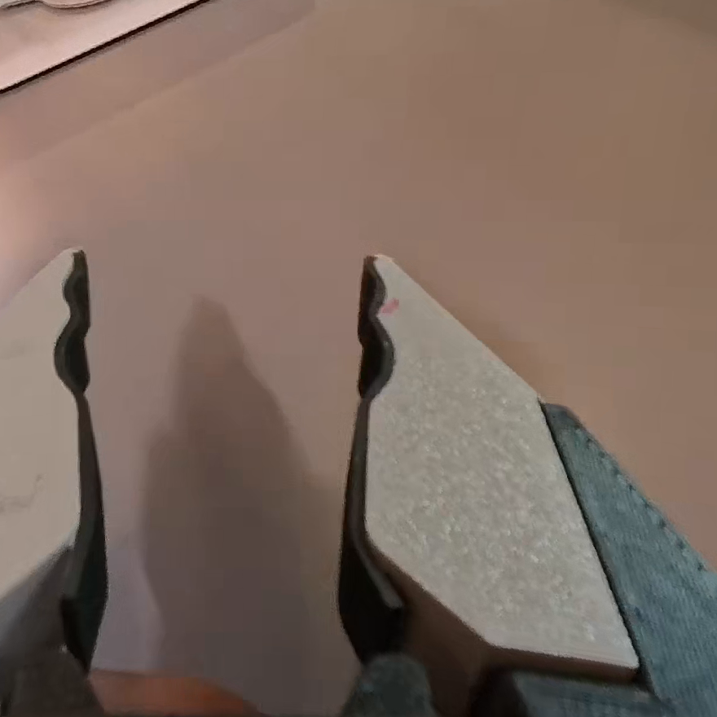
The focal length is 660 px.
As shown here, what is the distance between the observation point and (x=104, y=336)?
0.736ft

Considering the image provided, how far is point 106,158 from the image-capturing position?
0.939 ft

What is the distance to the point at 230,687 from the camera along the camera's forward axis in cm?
16.1

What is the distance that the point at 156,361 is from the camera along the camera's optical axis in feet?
0.712

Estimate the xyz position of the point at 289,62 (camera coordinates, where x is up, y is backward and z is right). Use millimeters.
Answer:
(148, -316, -38)

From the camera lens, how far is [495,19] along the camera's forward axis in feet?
1.045

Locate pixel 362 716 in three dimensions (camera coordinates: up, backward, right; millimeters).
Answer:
(-31, -60, -1)

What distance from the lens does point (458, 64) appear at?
0.300 m

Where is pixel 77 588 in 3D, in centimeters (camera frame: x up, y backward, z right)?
(-2.5, -6.8, -3.1)

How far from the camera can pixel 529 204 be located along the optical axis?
246 mm

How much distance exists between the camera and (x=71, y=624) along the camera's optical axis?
0.070 meters

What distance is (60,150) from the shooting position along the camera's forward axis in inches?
11.55
